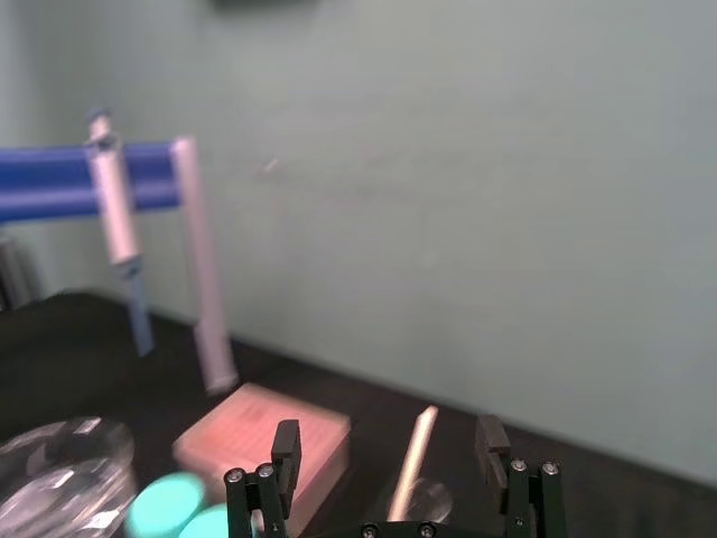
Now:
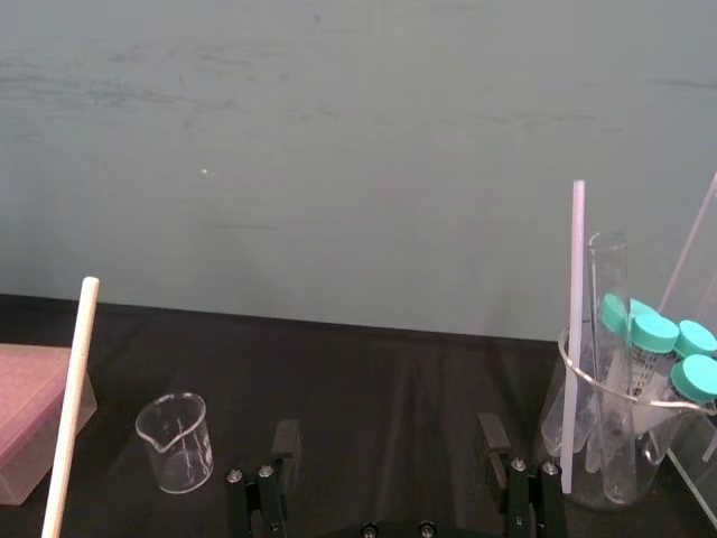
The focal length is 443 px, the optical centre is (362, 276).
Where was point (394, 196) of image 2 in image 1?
[616, 302]
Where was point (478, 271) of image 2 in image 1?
[714, 397]
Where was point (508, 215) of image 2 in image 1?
out of view
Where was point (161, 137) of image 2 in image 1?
[396, 226]
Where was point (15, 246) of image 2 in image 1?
[267, 297]
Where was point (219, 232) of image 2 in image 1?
[430, 311]
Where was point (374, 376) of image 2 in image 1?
[598, 504]
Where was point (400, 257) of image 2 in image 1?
[614, 364]
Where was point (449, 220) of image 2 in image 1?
[680, 334]
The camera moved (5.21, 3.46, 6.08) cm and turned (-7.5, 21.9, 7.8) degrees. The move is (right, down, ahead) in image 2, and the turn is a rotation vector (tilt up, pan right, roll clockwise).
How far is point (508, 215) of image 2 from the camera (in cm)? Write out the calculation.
In image 1: out of view, so can't triangulate
Depth by eye ≈ 65.7 cm
